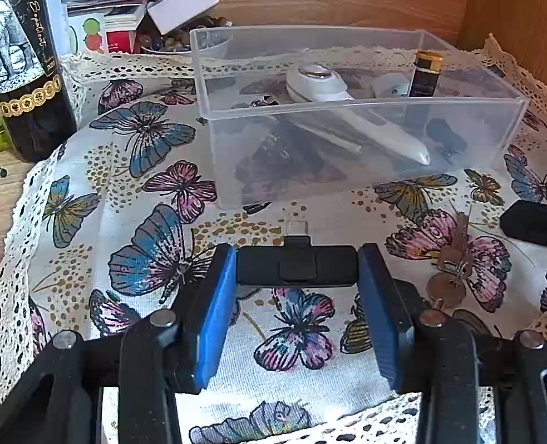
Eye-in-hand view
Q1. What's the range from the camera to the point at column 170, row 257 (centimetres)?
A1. Around 19.2 cm.

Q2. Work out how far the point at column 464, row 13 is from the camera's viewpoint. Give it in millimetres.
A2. The point at column 464, row 13 sits about 437 mm away.

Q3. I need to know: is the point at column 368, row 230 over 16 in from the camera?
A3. no

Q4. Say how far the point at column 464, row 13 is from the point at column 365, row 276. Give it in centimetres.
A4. Somewhere around 57.7 cm.

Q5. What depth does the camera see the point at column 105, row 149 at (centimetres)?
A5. Roughly 24.6 cm.

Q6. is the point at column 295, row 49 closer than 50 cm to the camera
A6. yes

